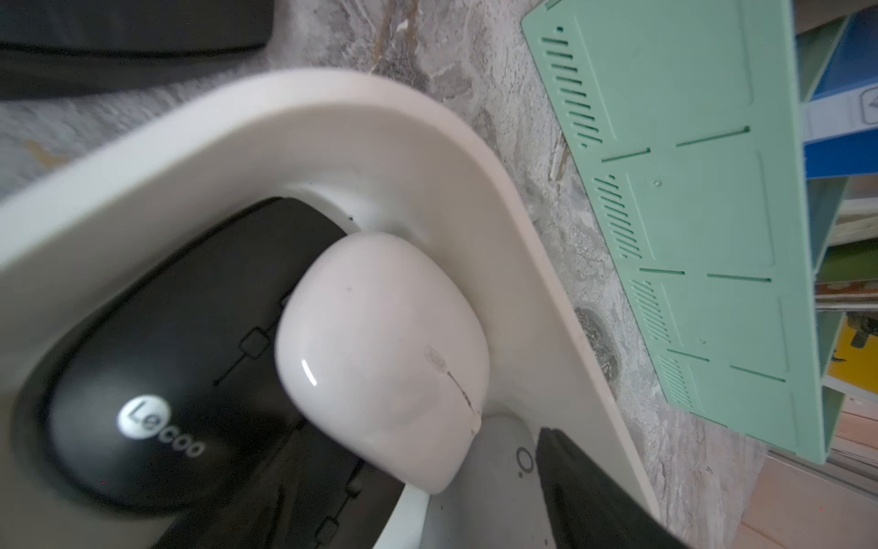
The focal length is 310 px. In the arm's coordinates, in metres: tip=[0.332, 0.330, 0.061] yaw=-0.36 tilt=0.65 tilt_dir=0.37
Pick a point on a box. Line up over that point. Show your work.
Box: at (333, 109)
Going straight down, the gripper lands at: (422, 444)
Error right in the picture ≈ -0.031 m
Error up in the picture ≈ 0.080 m
Picture right, in the arm's axes = (cos(yaw), sin(yaw)) = (cos(-0.36), sin(-0.36)) = (0.936, -0.352)
Picture up, in the arm's axes = (-sin(yaw), cos(yaw)) = (0.352, 0.936)
Move = error right * picture right + error up * picture up = -0.031 * (0.936, -0.352) + 0.080 * (0.352, 0.936) = (-0.001, 0.086) m
New position = tip + move = (0.332, 0.330) + (-0.001, 0.086) = (0.331, 0.416) m
Length of the move = sqrt((-0.001)^2 + 0.086^2) = 0.086 m
Already lined up (within 0.02 m)? 0.086 >= 0.02, so no
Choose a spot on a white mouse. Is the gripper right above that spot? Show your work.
White mouse: at (380, 351)
Going straight down, the gripper lands at: (422, 444)
Error right in the picture ≈ -0.014 m
Error up in the picture ≈ 0.030 m
Picture right, in the arm's axes = (cos(yaw), sin(yaw)) = (cos(-0.36), sin(-0.36)) = (0.936, -0.352)
Picture up, in the arm's axes = (-sin(yaw), cos(yaw)) = (0.352, 0.936)
Move = error right * picture right + error up * picture up = -0.014 * (0.936, -0.352) + 0.030 * (0.352, 0.936) = (-0.003, 0.033) m
New position = tip + move = (0.332, 0.330) + (-0.003, 0.033) = (0.329, 0.363) m
Length of the move = sqrt((-0.003)^2 + 0.033^2) = 0.033 m
Lined up (within 0.02 m)? 0.033 >= 0.02, so no
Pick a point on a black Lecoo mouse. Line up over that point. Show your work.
Black Lecoo mouse: at (180, 380)
Going straight down, the gripper lands at: (422, 444)
Error right in the picture ≈ -0.061 m
Error up in the picture ≈ 0.025 m
Picture right, in the arm's axes = (cos(yaw), sin(yaw)) = (cos(-0.36), sin(-0.36)) = (0.936, -0.352)
Picture up, in the arm's axes = (-sin(yaw), cos(yaw)) = (0.352, 0.936)
Move = error right * picture right + error up * picture up = -0.061 * (0.936, -0.352) + 0.025 * (0.352, 0.936) = (-0.048, 0.045) m
New position = tip + move = (0.332, 0.330) + (-0.048, 0.045) = (0.284, 0.375) m
Length of the move = sqrt((-0.048)^2 + 0.045^2) = 0.066 m
Already lined up (within 0.02 m)? 0.066 >= 0.02, so no
